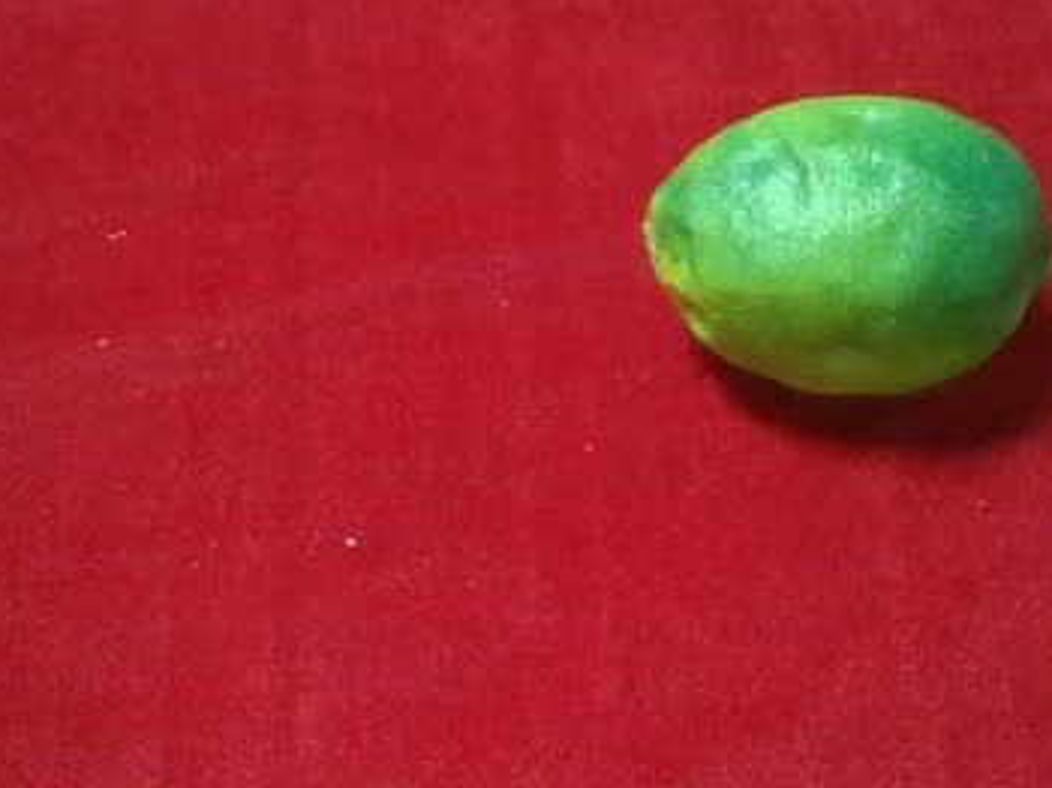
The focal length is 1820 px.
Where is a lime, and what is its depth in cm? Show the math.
Position in the image: (849, 245)
Edges: (850, 97), (850, 395)
Span in pixels = 395 − 97 = 298 px
True span ≈ 6.1 cm
Distance = focal length × true span / span in pixels = 1820 × 6.1 / 298 = 37.3 cm
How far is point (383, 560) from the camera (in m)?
0.39
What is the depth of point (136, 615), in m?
0.38
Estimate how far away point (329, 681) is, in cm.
37.5
